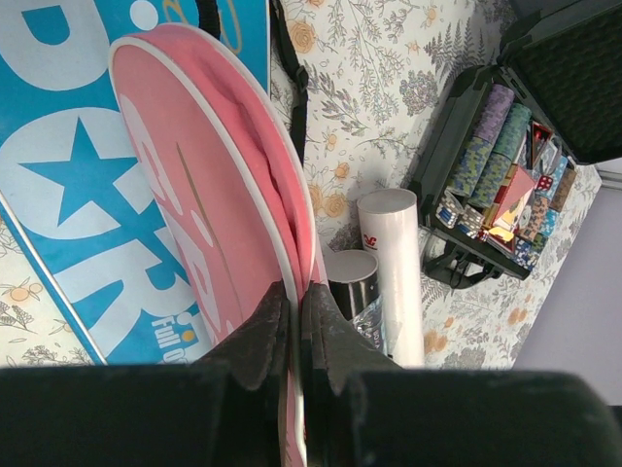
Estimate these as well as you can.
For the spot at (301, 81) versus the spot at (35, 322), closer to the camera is the spot at (35, 322).
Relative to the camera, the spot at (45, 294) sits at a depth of 32.1 cm.
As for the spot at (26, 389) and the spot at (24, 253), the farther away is the spot at (24, 253).
